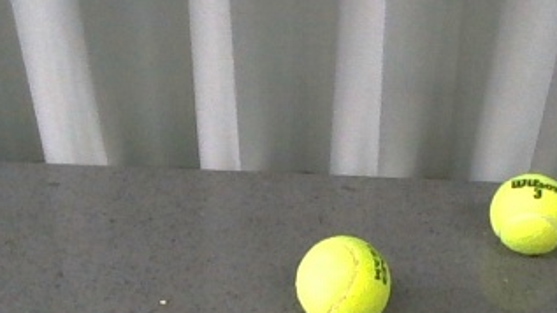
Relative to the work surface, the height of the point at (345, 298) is four centimetres.
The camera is thirty-four centimetres above the work surface.
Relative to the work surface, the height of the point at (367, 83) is ten centimetres.
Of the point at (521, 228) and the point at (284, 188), the point at (284, 188) is lower.
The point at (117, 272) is zero centimetres above the work surface.
